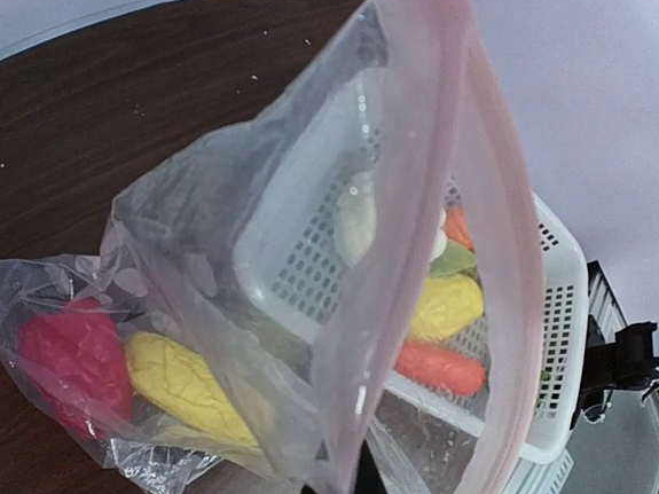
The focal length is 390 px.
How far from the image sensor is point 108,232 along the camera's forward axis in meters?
0.280

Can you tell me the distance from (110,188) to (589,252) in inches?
29.15

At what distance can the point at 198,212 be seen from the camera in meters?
0.298

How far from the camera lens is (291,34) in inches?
17.92

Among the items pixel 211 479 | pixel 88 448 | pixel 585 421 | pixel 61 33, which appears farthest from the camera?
pixel 585 421

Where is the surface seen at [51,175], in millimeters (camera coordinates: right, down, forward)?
(-244, -63, 275)

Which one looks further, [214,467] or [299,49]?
[299,49]

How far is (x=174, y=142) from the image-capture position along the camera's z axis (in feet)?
1.105

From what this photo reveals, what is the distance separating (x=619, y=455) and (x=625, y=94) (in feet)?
1.988

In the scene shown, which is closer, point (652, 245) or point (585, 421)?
point (585, 421)

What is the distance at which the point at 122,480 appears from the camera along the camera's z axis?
0.225 meters

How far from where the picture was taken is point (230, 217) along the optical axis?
0.291 metres

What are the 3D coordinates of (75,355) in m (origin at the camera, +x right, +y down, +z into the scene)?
(-0.174, 0.073, 0.218)

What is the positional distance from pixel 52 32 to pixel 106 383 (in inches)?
14.96

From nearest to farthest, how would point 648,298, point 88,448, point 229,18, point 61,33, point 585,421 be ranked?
point 88,448 < point 61,33 < point 229,18 < point 585,421 < point 648,298

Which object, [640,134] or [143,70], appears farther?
[640,134]

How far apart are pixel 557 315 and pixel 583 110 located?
342 millimetres

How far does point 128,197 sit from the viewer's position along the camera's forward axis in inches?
11.66

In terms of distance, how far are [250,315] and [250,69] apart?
0.293 m

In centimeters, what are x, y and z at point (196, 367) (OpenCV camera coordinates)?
(-8.8, 7.9, 23.6)

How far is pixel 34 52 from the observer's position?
29.5 cm

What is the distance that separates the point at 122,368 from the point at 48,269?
0.107m

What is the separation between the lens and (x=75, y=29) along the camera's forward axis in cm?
32.4
